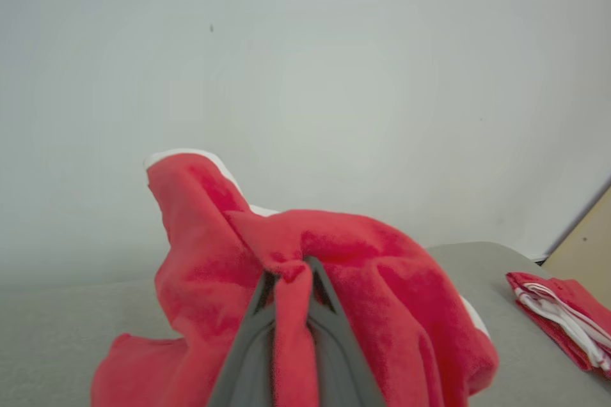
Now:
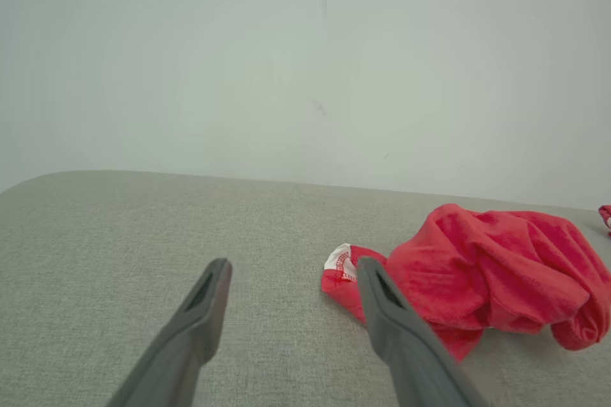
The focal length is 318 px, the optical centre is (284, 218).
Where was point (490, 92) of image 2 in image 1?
[399, 129]
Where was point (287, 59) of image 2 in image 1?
[169, 94]
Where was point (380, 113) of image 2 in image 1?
[290, 155]
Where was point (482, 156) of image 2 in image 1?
[387, 188]
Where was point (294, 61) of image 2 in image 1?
[179, 97]
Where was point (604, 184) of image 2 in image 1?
[482, 200]
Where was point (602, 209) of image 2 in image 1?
[510, 276]
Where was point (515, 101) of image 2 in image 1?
[420, 136]
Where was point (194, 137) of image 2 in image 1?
[37, 199]
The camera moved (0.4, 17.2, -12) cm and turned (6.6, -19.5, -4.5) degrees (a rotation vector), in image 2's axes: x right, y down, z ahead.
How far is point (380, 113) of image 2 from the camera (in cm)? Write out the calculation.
Match in image 1: (290, 155)
Lens distortion: small
Without the rotation = (290, 155) rotated by (-6.6, 19.5, 4.5) degrees = (406, 195)
Shift in y = 195 - 113 = 82 px
Pixels from centre = 195 - 218 = -23 px
Depth = (focal length * move down - pixels from centre * move ahead) / shift = (318 * 17.2 - (-23) * (-12)) / 82 = (5469.6 - 276) / 82 = 5193.6 / 82 = 63.3 cm
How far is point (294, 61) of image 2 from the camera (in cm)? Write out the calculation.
Match in image 1: (179, 97)
Lens distortion: small
Without the rotation = (179, 97) rotated by (-6.6, 19.5, 4.5) degrees = (300, 139)
Shift in y = 139 - 61 = 78 px
Pixels from centre = 139 - 218 = -79 px
Depth = (focal length * move down - pixels from centre * move ahead) / shift = (318 * 17.2 - (-79) * (-12)) / 78 = (5469.6 - 948) / 78 = 4521.6 / 78 = 58.0 cm
